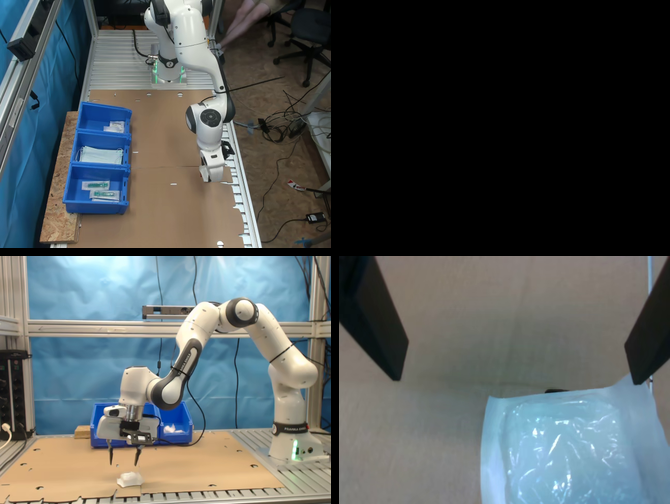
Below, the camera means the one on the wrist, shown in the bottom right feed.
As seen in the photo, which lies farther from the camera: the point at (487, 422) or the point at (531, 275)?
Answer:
the point at (531, 275)
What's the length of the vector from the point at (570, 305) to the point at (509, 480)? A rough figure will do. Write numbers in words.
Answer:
eleven centimetres
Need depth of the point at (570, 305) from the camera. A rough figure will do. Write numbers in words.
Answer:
nineteen centimetres
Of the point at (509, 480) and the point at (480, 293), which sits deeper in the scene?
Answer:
the point at (480, 293)
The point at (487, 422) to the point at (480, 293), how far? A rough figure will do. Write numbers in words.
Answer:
nine centimetres
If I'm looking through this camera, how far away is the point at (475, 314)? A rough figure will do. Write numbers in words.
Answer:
twenty centimetres
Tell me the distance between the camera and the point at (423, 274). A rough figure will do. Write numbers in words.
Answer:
twenty-three centimetres
